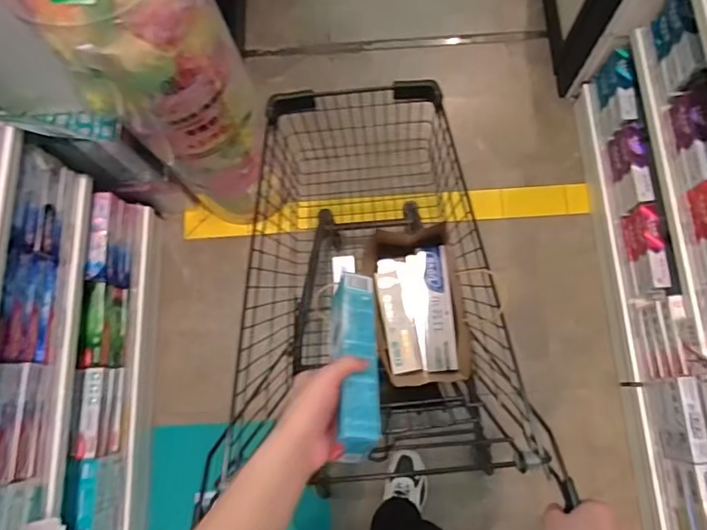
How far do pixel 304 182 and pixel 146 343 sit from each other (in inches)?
29.04

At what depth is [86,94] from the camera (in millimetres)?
970

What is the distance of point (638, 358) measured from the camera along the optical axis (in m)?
1.323

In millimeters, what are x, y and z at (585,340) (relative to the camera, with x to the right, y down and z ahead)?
(701, 229, 1496)

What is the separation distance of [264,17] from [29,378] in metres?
1.354

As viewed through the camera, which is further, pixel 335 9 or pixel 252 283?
pixel 335 9

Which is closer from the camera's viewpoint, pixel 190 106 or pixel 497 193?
pixel 190 106

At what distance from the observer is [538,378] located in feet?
5.128

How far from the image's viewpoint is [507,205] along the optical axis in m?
1.596

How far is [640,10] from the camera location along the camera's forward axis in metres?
1.247

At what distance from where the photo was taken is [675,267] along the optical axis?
1.190 metres

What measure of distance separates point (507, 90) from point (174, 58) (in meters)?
1.197

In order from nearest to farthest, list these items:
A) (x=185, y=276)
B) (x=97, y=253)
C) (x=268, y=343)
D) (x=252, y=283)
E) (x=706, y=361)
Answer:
(x=252, y=283)
(x=268, y=343)
(x=706, y=361)
(x=97, y=253)
(x=185, y=276)

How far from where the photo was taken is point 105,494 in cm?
127.1

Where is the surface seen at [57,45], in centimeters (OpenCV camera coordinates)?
(-47.6, -35.4, 84.7)

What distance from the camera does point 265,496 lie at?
45.5cm

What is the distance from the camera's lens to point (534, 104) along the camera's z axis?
1671mm

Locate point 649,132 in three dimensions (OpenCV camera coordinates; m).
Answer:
(0.768, -0.342, 1.275)

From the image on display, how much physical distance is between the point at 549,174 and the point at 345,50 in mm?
813

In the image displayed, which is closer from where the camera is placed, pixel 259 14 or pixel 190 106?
pixel 190 106

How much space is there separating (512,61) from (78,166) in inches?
54.59

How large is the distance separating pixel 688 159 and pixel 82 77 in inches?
50.29

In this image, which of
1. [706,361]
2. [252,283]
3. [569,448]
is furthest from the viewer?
[569,448]
